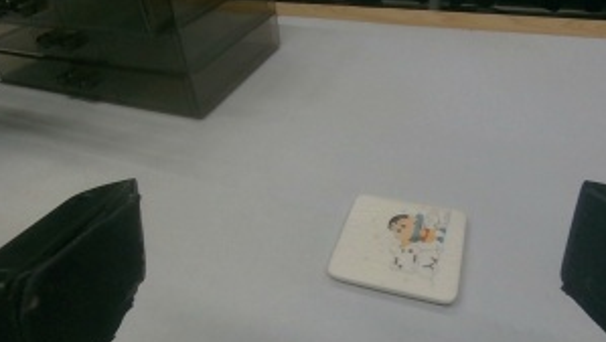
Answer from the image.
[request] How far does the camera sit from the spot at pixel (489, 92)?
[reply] about 324 mm
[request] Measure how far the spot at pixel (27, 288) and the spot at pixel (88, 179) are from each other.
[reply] about 251 mm
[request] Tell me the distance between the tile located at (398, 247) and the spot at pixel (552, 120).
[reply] about 159 mm
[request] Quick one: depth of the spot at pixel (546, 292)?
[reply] about 190 mm
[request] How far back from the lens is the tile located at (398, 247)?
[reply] about 210 mm
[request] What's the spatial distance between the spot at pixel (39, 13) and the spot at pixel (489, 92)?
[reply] about 340 mm
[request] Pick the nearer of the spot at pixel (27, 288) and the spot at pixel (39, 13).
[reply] the spot at pixel (27, 288)
